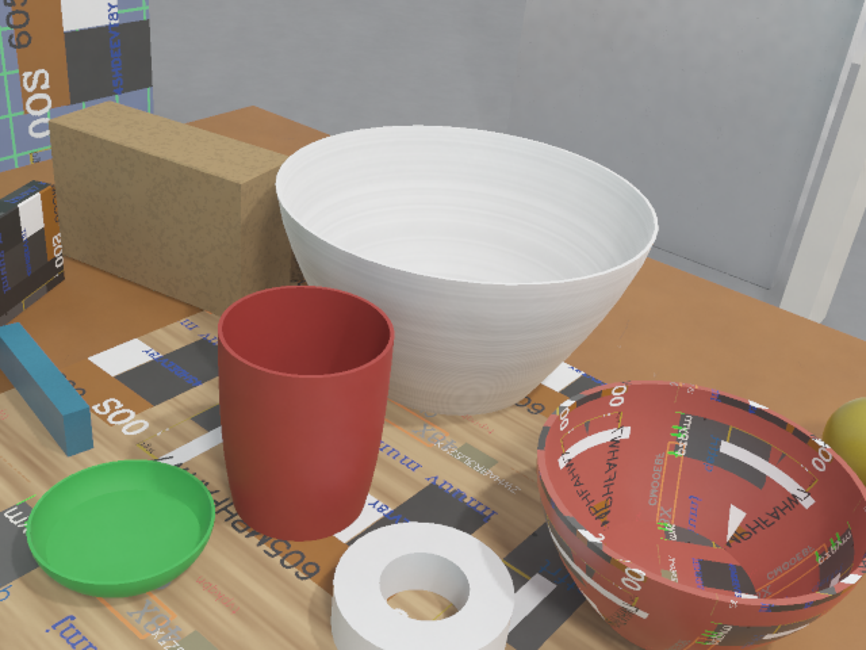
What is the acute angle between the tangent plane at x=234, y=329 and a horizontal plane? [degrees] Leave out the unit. 90
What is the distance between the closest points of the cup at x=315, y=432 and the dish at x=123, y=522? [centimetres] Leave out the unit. 0.9
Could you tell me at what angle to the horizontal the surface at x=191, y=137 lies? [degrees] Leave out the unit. 0
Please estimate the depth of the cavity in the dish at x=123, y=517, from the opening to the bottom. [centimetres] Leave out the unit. 1.1
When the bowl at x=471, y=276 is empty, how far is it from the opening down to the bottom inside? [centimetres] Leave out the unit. 9.1
